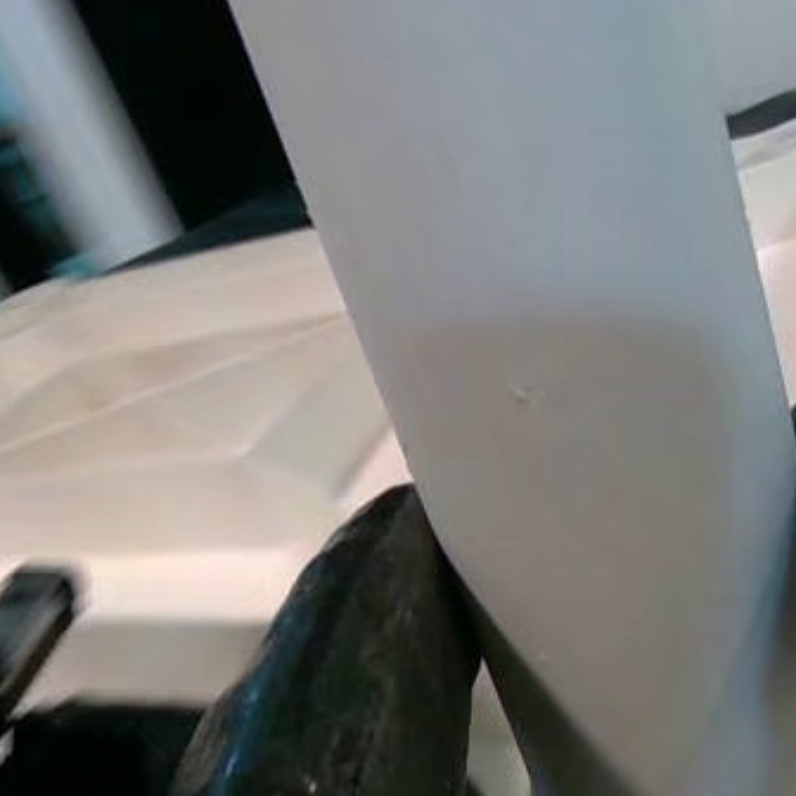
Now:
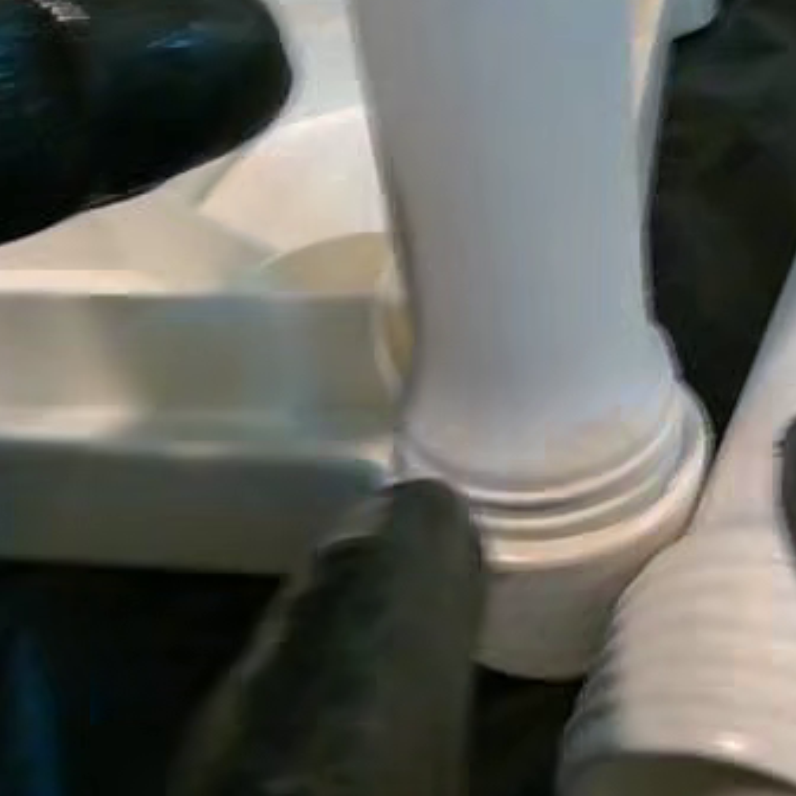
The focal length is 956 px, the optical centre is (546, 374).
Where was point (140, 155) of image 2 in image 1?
moved
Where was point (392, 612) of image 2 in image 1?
on the gripper
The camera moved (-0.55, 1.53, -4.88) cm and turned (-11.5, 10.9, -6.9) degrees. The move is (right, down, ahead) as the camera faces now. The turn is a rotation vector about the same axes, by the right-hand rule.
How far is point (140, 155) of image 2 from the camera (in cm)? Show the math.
Match in image 1: it moved, so can't triangulate
Estimated depth ≈ 9.9 cm
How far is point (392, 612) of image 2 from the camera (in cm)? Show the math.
Match in image 1: it moves with the camera, so can't triangulate
Estimated depth ≈ 7.1 cm
